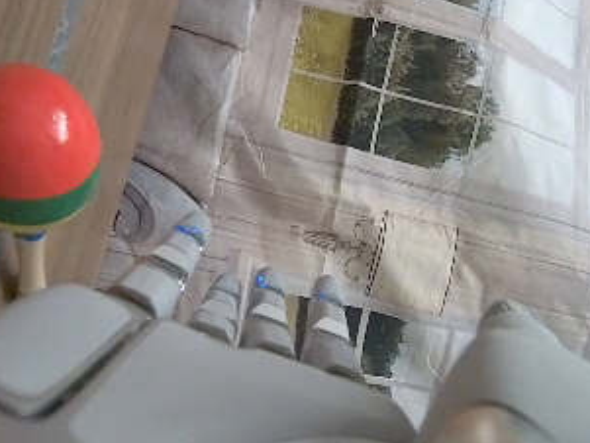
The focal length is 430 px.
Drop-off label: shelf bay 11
Using depth, how far is the spot at pixel (104,142) from the red maraca at (18,147)? Report lengths in centimeters. Tell me briefly.
Around 24 centimetres.
Check: the red maraca at (18,147) nearer than 7 centimetres to camera?
no
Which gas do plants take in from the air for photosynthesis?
Carbon dioxide
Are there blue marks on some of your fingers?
Yes, some of my fingers have blue marks on them.
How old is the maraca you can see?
I can't tell its age from the photo.
Looking at this photo, what's the depth of the spot at pixel (149,206)? Report lengths in centimeters. Tell me briefly.
It's about 53 centimetres away.
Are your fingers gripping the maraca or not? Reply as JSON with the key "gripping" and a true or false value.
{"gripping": false}
Any idea how far the spot at pixel (373,185) is from the spot at pixel (587,6)? Report lengths in centimeters. Tell me briefly.
Roughly 42 centimetres.
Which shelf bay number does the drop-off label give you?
The label gives shelf bay 11.
